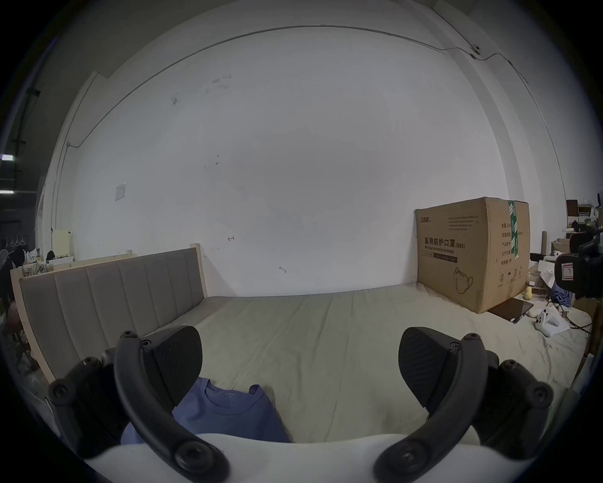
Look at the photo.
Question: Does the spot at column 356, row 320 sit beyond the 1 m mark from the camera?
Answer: no

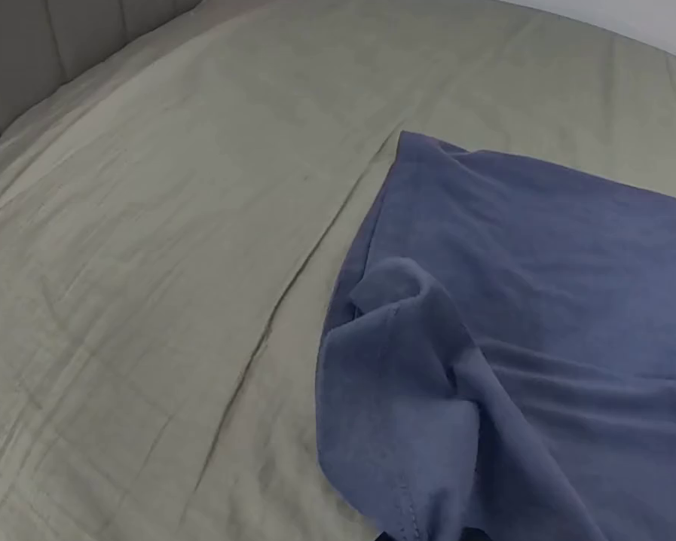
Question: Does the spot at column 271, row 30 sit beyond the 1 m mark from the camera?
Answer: no

